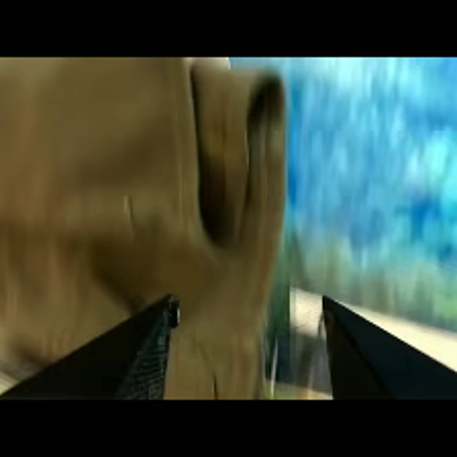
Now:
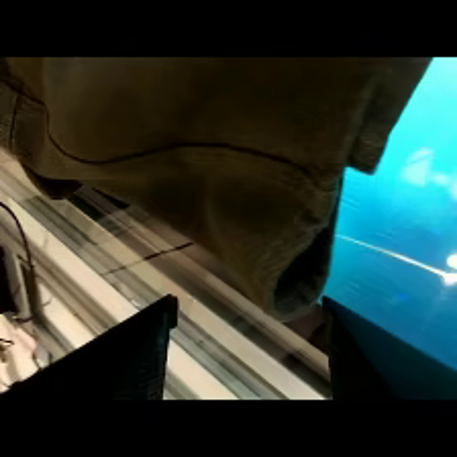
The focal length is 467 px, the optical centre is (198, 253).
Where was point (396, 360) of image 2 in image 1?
on the gripper
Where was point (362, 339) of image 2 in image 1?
on the gripper
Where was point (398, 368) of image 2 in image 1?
on the gripper
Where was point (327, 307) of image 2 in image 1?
on the gripper
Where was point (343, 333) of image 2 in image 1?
on the gripper
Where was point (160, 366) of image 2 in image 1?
on the gripper
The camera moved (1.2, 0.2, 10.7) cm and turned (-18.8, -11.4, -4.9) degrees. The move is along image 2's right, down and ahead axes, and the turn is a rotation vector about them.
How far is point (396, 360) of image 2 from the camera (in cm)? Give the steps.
Same point in image 1: it moves with the camera, so can't triangulate
Depth by eye ≈ 11.6 cm
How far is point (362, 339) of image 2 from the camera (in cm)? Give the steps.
Same point in image 1: it moves with the camera, so can't triangulate
Depth by eye ≈ 12.9 cm
